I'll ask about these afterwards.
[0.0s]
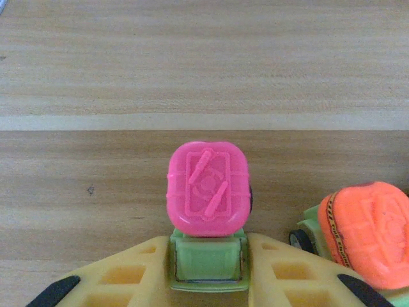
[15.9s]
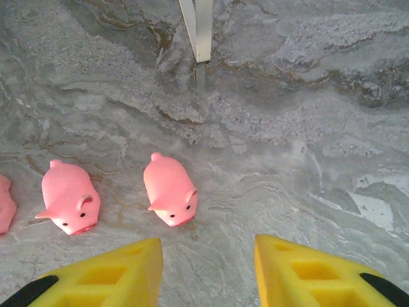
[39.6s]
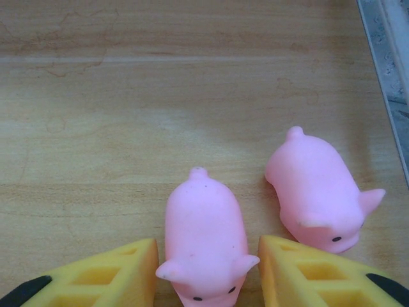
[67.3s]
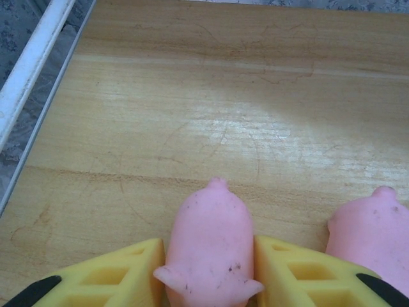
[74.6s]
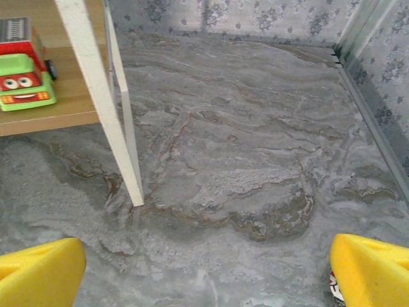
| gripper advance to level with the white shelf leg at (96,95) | 8.2cm |
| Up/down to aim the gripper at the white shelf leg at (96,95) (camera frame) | up |
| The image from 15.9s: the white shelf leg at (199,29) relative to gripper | 0.5cm to the left / 7.7cm up / 12.7cm forward |
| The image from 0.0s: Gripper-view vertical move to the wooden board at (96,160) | up |
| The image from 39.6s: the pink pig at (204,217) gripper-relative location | 0.1cm to the left / 2.1cm up / 0.8cm back |
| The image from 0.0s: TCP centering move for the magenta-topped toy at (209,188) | 0.0cm to the right / 3.2cm up |
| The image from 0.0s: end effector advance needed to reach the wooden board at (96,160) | 3.6cm |
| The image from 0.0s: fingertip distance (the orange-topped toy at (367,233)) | 5.2cm |
